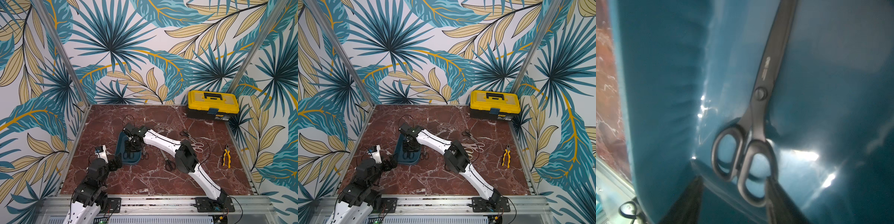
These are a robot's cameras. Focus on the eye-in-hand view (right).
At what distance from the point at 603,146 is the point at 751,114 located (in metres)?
0.377

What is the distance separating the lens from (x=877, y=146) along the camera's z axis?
0.092m

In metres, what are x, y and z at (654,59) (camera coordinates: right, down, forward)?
(-0.059, -0.031, 0.075)

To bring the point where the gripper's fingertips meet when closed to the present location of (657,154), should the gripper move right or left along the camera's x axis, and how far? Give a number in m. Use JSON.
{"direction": "left", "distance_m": 0.072}

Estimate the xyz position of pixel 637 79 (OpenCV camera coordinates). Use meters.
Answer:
(-0.066, -0.019, 0.071)

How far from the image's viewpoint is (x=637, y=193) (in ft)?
0.344

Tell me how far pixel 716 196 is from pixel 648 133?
11.1 centimetres

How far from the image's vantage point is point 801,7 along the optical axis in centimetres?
8.2

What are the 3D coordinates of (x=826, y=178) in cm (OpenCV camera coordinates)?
(6.6, 5.0, 11.0)

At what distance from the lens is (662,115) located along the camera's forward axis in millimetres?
98

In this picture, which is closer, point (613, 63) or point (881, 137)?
point (881, 137)

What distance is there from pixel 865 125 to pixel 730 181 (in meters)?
0.133

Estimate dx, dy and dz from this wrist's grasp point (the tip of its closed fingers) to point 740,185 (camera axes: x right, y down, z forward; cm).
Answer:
(0.4, 1.8, 2.9)

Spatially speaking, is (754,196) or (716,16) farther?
(754,196)

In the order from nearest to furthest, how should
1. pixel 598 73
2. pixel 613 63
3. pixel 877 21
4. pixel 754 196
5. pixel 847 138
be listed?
1. pixel 877 21
2. pixel 847 138
3. pixel 754 196
4. pixel 613 63
5. pixel 598 73

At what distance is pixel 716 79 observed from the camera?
116 millimetres

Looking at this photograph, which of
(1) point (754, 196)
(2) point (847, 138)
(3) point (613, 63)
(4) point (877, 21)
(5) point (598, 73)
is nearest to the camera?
(4) point (877, 21)

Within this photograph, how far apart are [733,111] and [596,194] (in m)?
0.607

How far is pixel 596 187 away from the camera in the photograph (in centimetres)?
36.3

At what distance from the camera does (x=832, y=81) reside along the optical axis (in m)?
0.088

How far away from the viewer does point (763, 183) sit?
13.3cm

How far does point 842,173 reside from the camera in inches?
4.09

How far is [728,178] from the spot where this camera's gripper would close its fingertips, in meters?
0.046

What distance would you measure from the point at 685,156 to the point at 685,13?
134mm

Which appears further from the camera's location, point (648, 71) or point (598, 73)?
point (598, 73)

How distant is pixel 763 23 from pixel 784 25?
1.6 centimetres

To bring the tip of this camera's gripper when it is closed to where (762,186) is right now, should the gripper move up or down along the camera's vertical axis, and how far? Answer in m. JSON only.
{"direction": "down", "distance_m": 0.023}
